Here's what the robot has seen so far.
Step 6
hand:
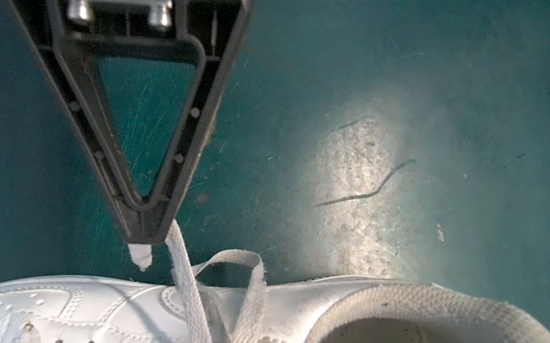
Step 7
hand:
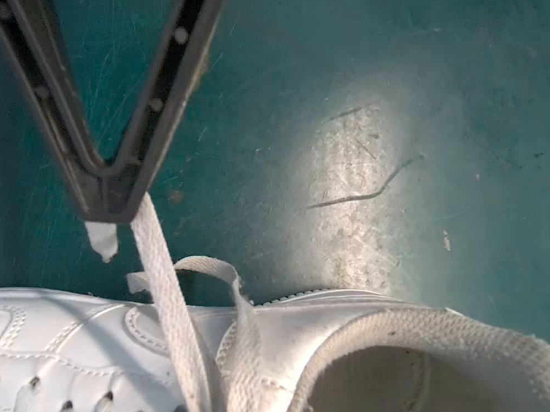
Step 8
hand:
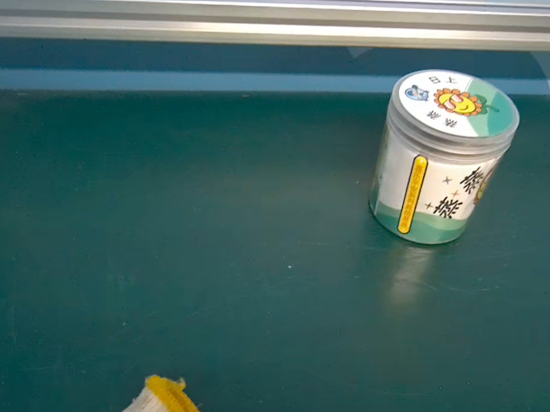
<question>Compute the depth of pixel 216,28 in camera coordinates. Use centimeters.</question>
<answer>Around 36.6 centimetres</answer>
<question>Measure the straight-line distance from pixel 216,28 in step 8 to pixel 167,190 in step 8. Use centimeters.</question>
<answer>Around 13.3 centimetres</answer>
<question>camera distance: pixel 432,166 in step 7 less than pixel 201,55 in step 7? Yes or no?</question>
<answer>No</answer>
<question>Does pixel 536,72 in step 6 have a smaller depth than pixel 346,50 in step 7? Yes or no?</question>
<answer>No</answer>
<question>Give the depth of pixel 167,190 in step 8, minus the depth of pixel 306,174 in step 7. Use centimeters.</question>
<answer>11.6 centimetres</answer>
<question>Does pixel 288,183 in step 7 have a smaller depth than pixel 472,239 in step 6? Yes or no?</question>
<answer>Yes</answer>
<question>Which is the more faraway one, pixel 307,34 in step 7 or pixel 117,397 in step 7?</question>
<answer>Pixel 307,34 in step 7</answer>
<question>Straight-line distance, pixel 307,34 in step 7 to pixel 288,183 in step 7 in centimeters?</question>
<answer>Around 8.3 centimetres</answer>
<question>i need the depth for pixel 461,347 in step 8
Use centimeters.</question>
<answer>Around 24.1 centimetres</answer>
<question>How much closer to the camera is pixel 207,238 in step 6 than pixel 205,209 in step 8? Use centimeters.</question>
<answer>10.8 centimetres</answer>
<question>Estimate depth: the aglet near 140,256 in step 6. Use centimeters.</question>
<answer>Around 12.6 centimetres</answer>
